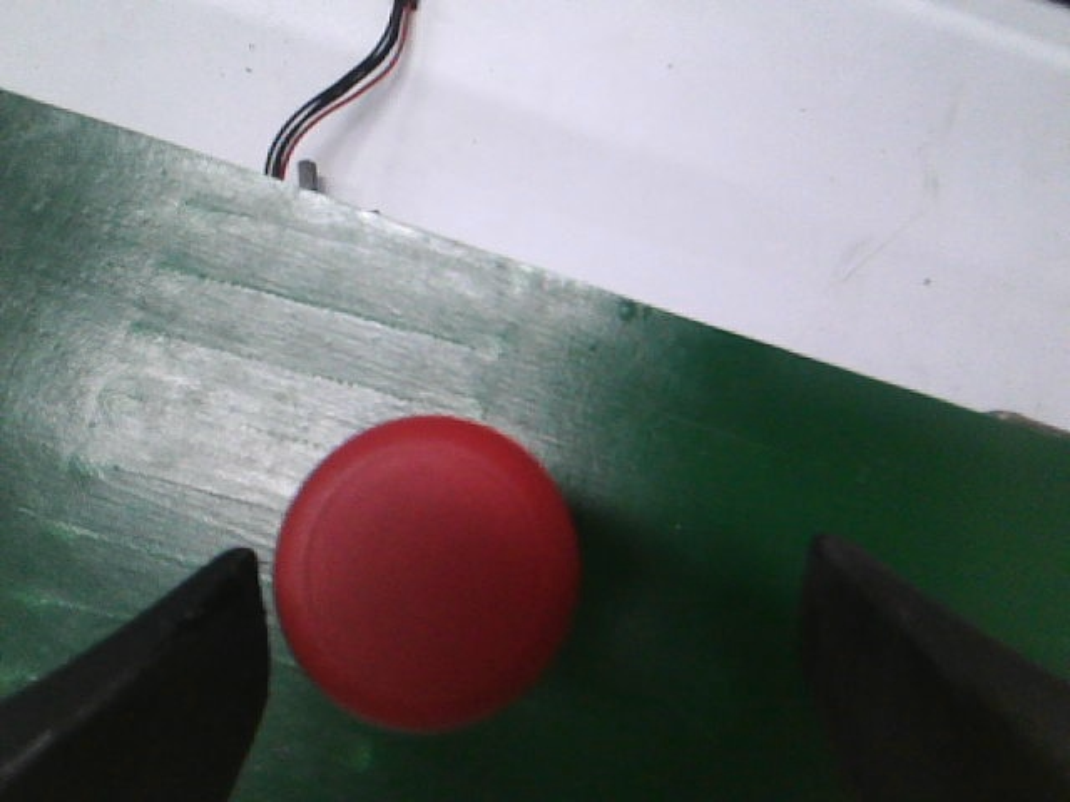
**Question:** I need the width of the red button. I need it in cm.
**Answer:** Looks like 4.1cm.

**Question:** Which would the camera see as farther away: the white tabletop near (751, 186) or the red button?
**Answer:** The white tabletop.

